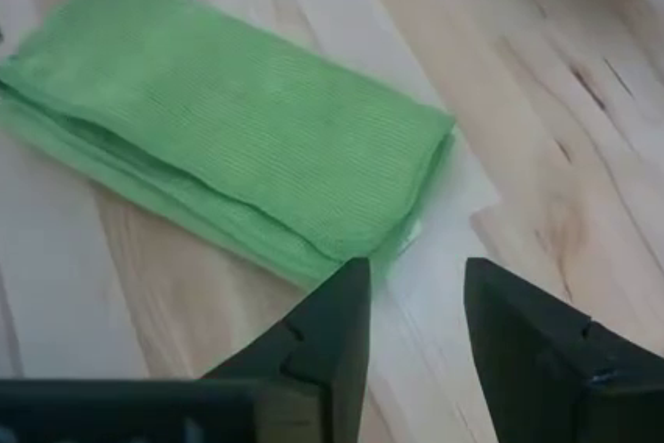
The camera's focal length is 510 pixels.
Prompt: Whats the length of the towel seen at (245,138)
Answer in cm.
Response: 19.8 centimetres

Prompt: I'd like the distance from the camera to the towel seen at (245,138). Answer in cm.
Response: 24.2 centimetres

